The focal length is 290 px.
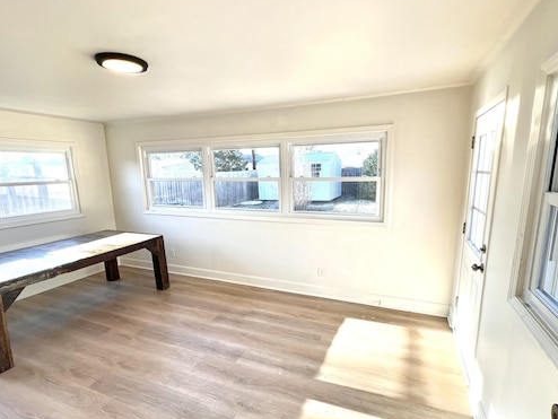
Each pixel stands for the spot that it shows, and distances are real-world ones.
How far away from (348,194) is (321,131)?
78 centimetres

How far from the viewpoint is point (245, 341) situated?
2708 mm

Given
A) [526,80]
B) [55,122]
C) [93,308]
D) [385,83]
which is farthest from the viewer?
[55,122]

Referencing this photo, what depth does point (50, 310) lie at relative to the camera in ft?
11.4

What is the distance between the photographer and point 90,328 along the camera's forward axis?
3018 mm

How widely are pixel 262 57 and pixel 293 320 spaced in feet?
8.04

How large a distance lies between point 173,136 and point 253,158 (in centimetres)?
127

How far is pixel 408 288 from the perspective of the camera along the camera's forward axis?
125 inches

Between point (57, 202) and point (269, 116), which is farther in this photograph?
point (57, 202)

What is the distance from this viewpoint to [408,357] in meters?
2.40

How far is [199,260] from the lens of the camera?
172 inches

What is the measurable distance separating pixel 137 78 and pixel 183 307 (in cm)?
241

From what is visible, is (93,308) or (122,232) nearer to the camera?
(93,308)

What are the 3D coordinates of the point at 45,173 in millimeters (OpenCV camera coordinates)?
(-3195, -482, 4161)

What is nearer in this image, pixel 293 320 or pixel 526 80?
pixel 526 80

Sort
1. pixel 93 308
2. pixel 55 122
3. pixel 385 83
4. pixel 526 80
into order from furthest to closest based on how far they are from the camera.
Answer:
pixel 55 122
pixel 93 308
pixel 385 83
pixel 526 80

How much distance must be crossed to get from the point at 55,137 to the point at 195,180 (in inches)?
76.0

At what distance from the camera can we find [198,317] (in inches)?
125

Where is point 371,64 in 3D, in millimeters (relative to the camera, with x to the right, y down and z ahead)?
(688, -1067, 2209)

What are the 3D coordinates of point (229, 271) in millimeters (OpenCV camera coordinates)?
(-691, 895, 4155)

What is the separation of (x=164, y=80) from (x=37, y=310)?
3.08m

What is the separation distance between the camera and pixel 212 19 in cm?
156

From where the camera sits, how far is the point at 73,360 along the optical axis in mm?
2492
